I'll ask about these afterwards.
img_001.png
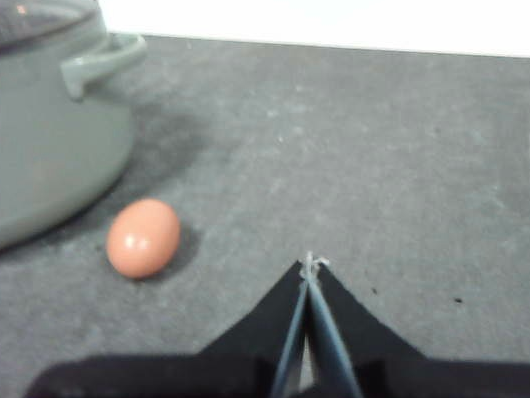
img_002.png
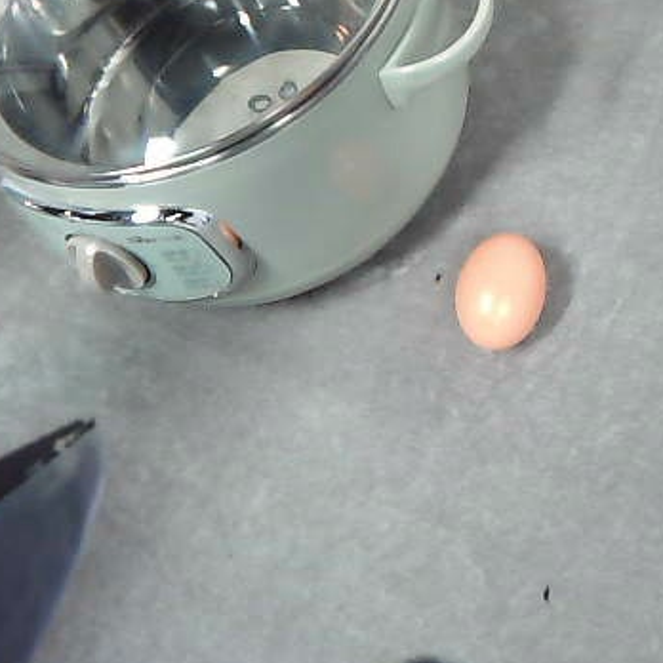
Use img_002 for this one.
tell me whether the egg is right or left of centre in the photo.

right

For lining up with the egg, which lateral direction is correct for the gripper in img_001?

left

